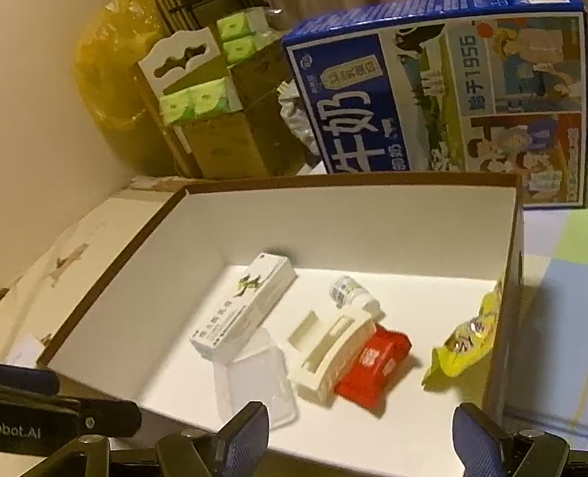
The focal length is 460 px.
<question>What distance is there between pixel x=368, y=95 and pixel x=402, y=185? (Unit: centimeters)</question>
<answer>11.2 centimeters</answer>
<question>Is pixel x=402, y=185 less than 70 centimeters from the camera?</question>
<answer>Yep</answer>
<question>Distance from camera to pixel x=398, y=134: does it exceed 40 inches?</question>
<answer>Nope</answer>
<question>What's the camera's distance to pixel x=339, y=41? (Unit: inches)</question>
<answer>15.8 inches</answer>
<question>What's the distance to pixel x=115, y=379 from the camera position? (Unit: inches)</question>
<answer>16.1 inches</answer>
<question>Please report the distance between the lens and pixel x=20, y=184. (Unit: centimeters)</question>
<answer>143.0 centimeters</answer>
